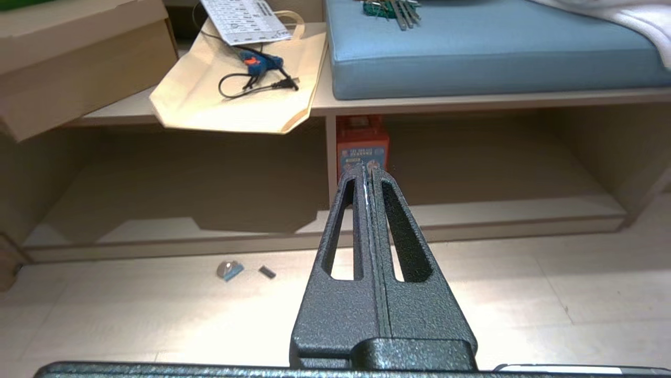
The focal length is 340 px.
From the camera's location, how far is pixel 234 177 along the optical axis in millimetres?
1026

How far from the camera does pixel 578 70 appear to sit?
649mm

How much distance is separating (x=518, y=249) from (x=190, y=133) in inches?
43.47

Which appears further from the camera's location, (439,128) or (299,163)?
(439,128)

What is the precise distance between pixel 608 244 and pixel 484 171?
38.1 cm

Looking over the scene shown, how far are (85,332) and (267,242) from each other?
45.2cm

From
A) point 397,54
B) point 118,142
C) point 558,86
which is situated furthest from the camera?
point 118,142

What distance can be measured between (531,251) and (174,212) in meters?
0.98

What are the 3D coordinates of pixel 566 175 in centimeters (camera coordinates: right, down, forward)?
(69.8, -4.9, 102.1)

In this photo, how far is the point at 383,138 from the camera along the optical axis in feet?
2.77

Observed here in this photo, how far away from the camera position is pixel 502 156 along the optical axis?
109.2 cm

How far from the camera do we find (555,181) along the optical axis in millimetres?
1004

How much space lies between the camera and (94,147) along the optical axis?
1121mm

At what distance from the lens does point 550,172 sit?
1031 mm

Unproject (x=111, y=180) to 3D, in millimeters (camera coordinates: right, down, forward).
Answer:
(-683, -34, 1024)

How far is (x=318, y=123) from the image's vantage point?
3.997 feet

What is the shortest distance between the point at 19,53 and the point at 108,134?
28.51 inches

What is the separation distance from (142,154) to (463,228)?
3.373 ft

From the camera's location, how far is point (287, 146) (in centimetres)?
113.5

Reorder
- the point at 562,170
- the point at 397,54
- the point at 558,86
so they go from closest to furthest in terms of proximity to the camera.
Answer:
the point at 397,54 < the point at 558,86 < the point at 562,170

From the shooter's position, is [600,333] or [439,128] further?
[439,128]

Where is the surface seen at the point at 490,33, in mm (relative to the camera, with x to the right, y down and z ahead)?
(297, -304, 651)

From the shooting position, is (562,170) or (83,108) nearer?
(83,108)
